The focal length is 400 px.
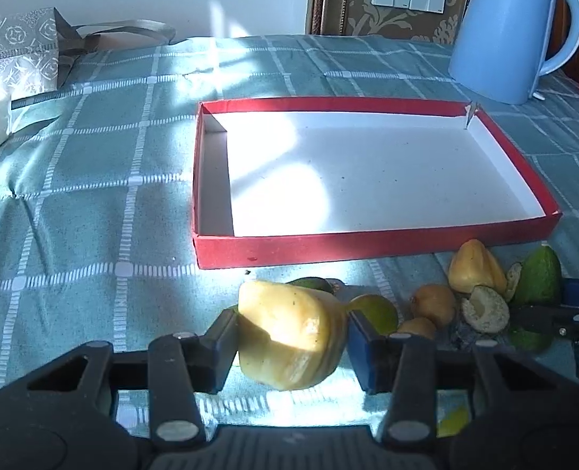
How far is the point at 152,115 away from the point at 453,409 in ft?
1.323

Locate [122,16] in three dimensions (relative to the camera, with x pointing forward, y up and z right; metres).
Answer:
(0.648, 0.431, -0.334)

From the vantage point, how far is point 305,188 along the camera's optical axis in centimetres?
33.6

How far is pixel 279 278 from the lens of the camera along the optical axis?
27.4cm

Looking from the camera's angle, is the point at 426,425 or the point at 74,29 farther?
the point at 74,29

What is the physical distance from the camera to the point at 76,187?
12.67 inches

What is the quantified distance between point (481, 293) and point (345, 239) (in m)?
0.098

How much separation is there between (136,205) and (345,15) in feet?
1.990

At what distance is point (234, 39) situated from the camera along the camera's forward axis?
23.35 inches

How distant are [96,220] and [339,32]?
627mm

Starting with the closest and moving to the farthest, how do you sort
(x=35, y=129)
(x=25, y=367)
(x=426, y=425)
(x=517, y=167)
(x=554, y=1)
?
(x=426, y=425)
(x=25, y=367)
(x=517, y=167)
(x=35, y=129)
(x=554, y=1)

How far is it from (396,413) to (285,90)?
461 millimetres

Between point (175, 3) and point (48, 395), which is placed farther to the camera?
point (175, 3)

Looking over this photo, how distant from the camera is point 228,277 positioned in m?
0.269

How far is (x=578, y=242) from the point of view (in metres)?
0.321

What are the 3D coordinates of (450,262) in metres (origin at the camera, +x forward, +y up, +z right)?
(0.293, -0.022, 0.127)

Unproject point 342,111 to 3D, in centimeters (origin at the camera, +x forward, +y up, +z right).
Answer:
(40.1, 13.1, 5.5)

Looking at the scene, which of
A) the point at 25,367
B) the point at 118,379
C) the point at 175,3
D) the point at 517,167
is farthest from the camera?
the point at 175,3

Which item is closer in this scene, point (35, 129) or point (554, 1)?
point (35, 129)

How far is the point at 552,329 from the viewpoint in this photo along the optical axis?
0.587 ft

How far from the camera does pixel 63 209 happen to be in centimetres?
29.8

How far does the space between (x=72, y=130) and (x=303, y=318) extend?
0.380m

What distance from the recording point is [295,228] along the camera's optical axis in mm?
304
